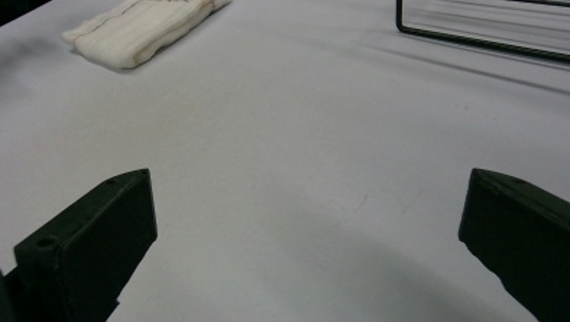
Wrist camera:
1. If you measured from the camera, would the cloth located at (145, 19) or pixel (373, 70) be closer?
pixel (373, 70)
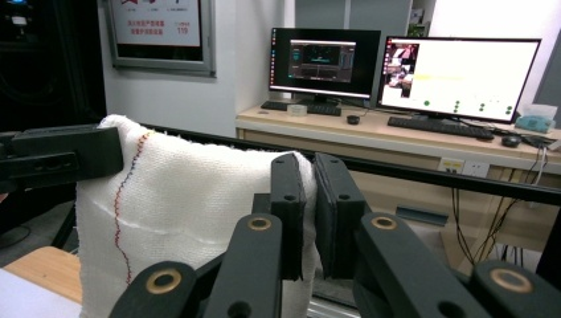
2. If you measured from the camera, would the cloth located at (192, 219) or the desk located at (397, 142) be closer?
the cloth
